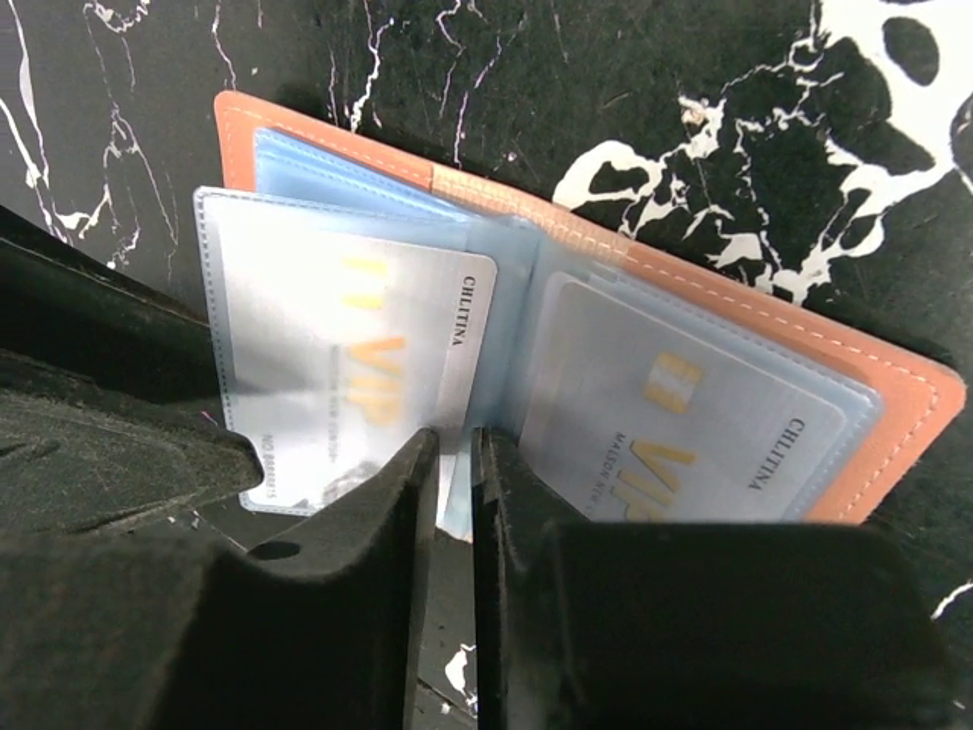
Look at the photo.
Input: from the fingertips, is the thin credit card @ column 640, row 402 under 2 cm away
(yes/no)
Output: No
